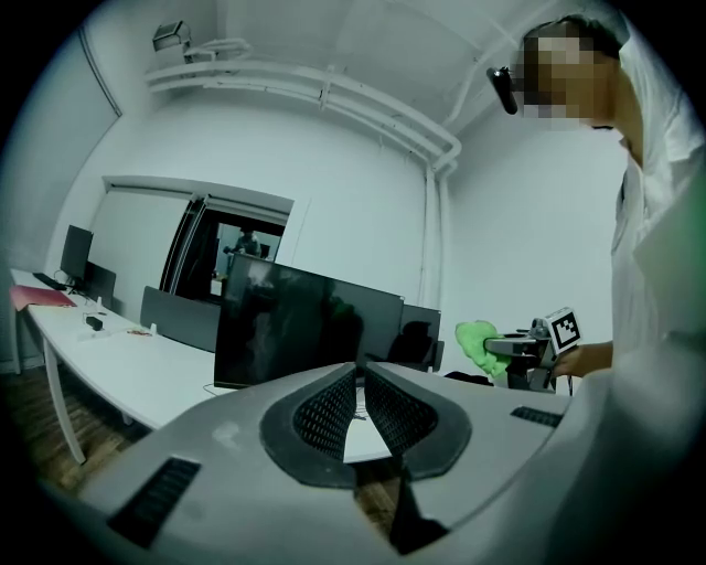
How far from the dark monitor seen at 299,324 is the surface at 321,310? 77 mm.
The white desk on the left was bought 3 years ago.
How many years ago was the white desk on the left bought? The white desk on the left was bought 3 years ago.
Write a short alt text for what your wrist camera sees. A fisheye view past gripper fingers shows a white office with desks and screens, and a person in white holding a second gripper with a green cloth.
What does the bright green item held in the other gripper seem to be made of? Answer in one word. Fabric
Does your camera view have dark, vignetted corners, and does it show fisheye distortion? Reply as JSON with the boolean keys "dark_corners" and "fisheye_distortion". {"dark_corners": true, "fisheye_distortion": true}
Tell me how far it is between the surface at 261,251 and the surface at 397,161. 1513 mm.
